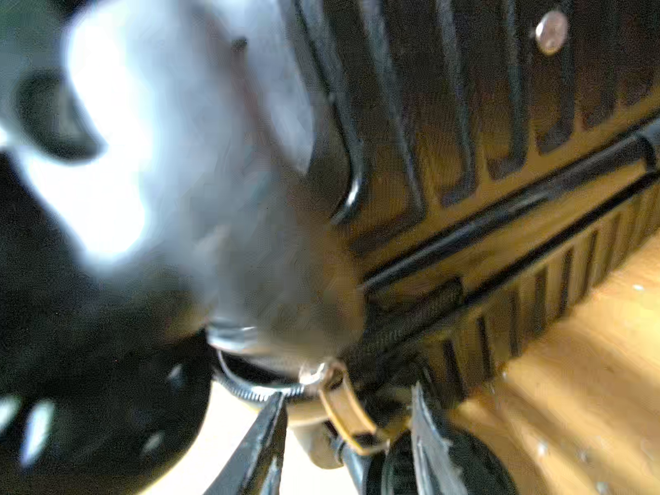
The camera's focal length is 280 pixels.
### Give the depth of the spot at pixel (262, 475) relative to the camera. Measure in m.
0.064 meters.

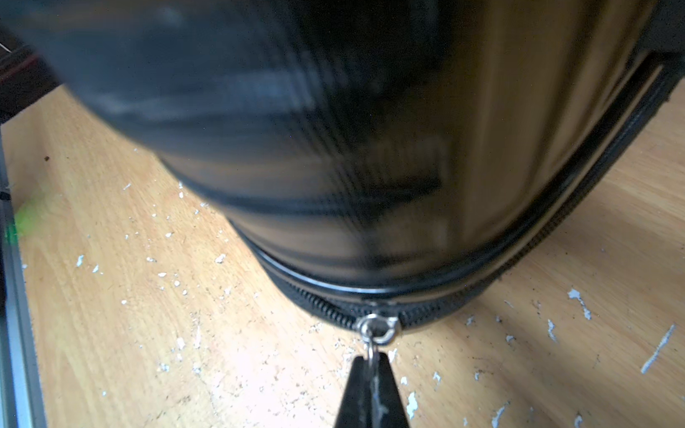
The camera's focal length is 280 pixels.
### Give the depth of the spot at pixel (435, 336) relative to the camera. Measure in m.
0.170 meters.

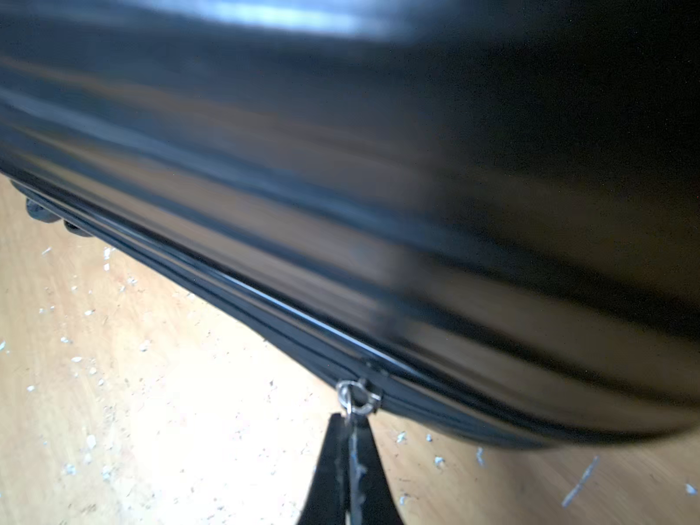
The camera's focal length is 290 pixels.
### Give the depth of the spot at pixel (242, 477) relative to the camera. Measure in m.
0.172 meters.

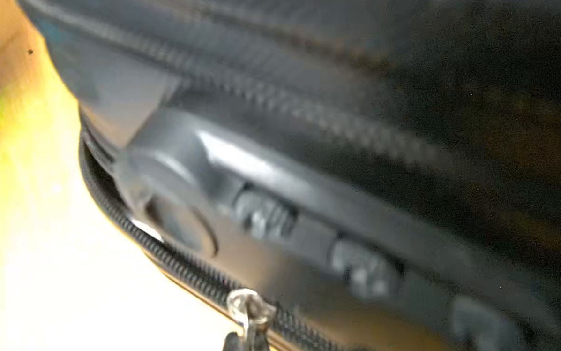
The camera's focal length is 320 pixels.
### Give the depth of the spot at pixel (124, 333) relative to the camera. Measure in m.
0.178 meters.

